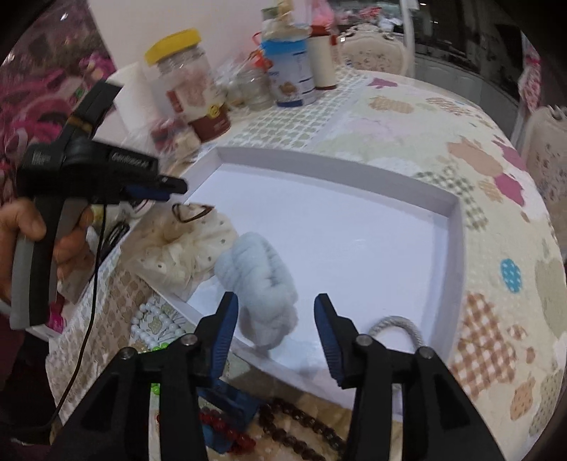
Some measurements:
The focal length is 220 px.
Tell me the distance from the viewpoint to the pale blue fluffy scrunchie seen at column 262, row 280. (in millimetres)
135 millimetres
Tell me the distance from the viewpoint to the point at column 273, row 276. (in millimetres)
140 millimetres
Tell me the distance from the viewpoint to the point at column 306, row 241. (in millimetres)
205 millimetres
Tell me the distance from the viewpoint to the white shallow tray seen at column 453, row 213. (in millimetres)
167 millimetres
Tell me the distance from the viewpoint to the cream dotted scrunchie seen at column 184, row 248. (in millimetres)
195 millimetres
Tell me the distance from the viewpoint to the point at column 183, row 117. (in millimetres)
352 millimetres
